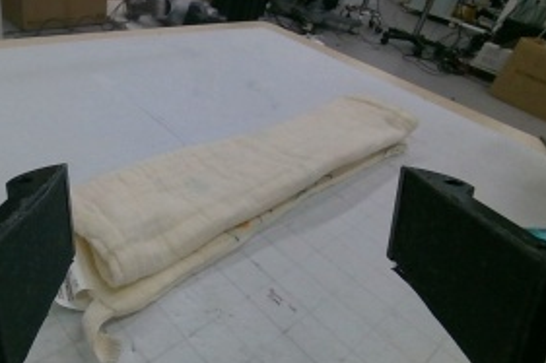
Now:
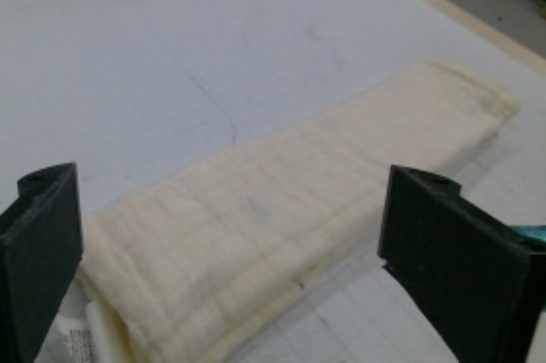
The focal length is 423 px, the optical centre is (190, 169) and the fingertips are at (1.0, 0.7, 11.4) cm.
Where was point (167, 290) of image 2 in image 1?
[123, 221]
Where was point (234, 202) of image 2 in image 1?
[179, 180]
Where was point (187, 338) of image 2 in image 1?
[138, 252]
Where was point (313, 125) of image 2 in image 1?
[246, 136]
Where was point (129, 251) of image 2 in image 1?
[95, 202]
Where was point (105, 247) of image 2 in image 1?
[78, 202]
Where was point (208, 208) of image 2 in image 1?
[158, 182]
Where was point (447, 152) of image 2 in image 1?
[353, 148]
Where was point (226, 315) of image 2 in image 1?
[171, 248]
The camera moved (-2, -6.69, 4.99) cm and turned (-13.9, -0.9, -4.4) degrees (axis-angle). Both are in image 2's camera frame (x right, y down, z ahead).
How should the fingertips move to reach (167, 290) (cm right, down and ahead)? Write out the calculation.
Same point in image 1: (123, 221)
Lens distortion: small
Corrected for the turn = (123, 221) rotated by (13.9, 0.9, 4.4) degrees = (130, 113)
Disparity in y = 113 − 290 = -177 px
Pixels from centre = 113 − 169 = -56 px
Depth = (focal length × move down − pixels from centre × move ahead) / disparity = (423 × (-6.69) − (-56) × 4.99) / (-177) = (-2829.87 − (-279.44)) / (-177) = -2550.43 / (-177) = 14.4 cm
Right of the camera = (x − centre x) × depth / focal length = (167 − 190) × 14.4 / 423 = -0.8 cm
Down from the camera = (y − centre y) × depth / focal length = (290 − 169) × 14.4 / 423 = 4.1 cm
From the fingertips = (right, down, depth) − fingertips = (-0.8, 4.1, 14.4) − (1.0, 0.7, 11.4) = (-1.8, 3.4, 3.0) cm
Would closing now pinch that exact spot? no
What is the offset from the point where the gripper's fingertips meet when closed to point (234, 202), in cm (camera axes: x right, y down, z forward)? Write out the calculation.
Same point in image 1: (179, 180)
Lens distortion: small
Corrected for the turn = (179, 180) rotated by (13.9, 0.9, 4.4) degrees = (189, 75)
Disparity in y = 75 − 202 = -127 px
Pixels from centre = 75 − 169 = -94 px
Depth = (focal length × move down − pixels from centre × move ahead) / disparity = (423 × (-6.69) − (-94) × 4.99) / (-127) = (-2829.87 − (-469.06)) / (-127) = -2360.81 / (-127) = 18.6 cm
Right of the camera = (x − centre x) × depth / focal length = (234 − 190) × 18.6 / 423 = 1.9 cm
Down from the camera = (y − centre y) × depth / focal length = (202 − 169) × 18.6 / 423 = 1.5 cm
From the fingertips = (right, down, depth) − fingertips = (1.9, 1.5, 18.6) − (1.0, 0.7, 11.4) = (0.9, 0.8, 7.2) cm
Would closing now pinch that exact spot? no
